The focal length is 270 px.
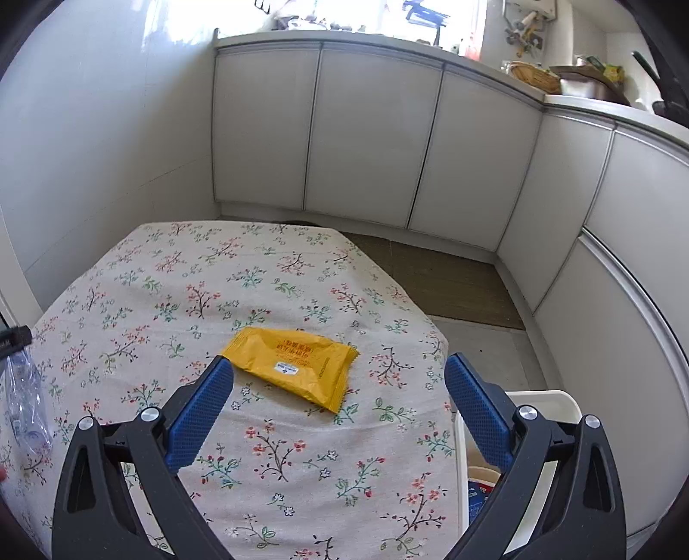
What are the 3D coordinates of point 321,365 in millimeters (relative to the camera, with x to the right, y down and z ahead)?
(-17, 81, 256)

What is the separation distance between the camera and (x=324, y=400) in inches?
8.89

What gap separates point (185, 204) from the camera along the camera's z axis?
0.81 meters

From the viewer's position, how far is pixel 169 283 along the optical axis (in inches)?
12.64

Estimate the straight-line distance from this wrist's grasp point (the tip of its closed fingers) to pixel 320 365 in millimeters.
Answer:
137

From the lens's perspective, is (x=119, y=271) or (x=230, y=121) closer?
(x=119, y=271)

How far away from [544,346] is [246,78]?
1.30 meters

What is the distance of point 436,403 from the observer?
9.61 inches

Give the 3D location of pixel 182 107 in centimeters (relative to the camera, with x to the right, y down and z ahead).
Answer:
(-50.5, -57.3, 60.6)

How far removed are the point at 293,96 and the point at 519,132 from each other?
2.591 feet

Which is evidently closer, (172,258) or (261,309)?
(261,309)

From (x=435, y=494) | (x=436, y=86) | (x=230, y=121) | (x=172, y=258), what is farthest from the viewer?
(x=230, y=121)

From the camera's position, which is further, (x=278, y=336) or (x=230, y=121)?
(x=230, y=121)

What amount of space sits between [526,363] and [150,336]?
877mm

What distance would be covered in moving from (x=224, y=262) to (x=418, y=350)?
11.76 inches

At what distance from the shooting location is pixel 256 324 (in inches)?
11.99

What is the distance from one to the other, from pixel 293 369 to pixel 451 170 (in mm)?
850

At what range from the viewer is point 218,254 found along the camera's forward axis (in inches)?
15.17

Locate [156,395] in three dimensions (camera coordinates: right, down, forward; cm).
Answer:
(-18.5, 11.3, 20.6)

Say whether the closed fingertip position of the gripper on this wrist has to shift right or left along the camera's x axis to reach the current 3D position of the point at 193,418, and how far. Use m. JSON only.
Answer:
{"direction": "left", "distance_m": 0.049}

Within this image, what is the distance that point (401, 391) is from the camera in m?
0.26

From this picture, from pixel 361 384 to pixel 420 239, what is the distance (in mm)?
849

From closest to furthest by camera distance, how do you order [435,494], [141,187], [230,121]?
[435,494]
[141,187]
[230,121]

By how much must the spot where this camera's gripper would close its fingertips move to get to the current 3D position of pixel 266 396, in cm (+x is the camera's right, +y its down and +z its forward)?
(-7.0, 7.1, 10.3)

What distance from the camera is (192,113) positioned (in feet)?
2.18

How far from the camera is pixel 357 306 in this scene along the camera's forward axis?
1.134ft

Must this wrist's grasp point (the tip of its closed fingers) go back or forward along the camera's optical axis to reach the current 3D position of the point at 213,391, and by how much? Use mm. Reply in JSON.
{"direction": "back", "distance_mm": 43}
